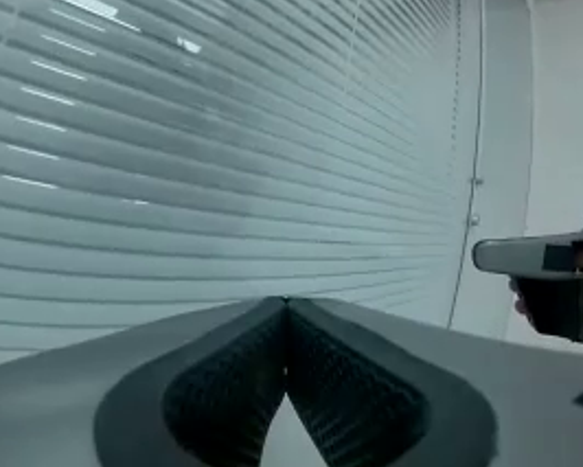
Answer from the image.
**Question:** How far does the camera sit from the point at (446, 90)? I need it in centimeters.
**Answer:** Looking through the camera, the point at (446, 90) is about 65.9 centimeters away.

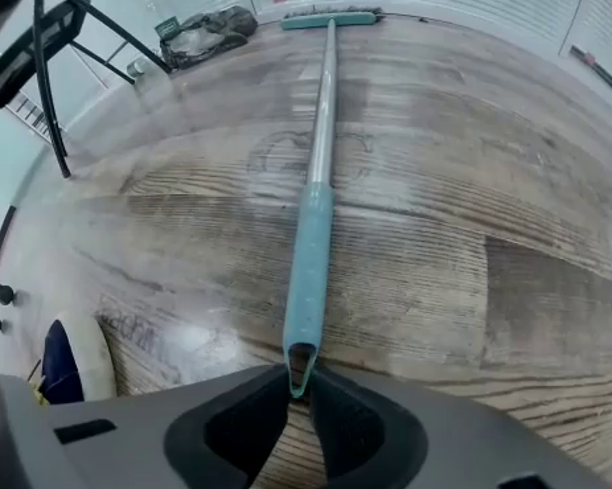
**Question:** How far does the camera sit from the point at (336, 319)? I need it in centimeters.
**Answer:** Looking through the camera, the point at (336, 319) is about 10.7 centimeters away.

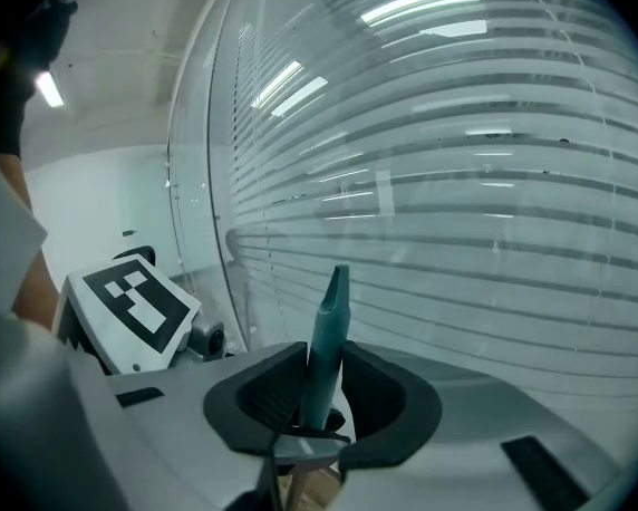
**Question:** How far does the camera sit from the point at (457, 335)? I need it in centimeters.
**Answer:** Looking through the camera, the point at (457, 335) is about 10.1 centimeters away.

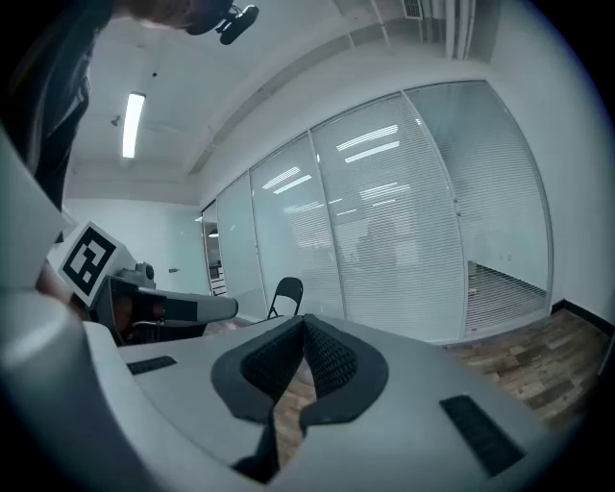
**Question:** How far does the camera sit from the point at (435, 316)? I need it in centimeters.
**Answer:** Looking through the camera, the point at (435, 316) is about 93.9 centimeters away.

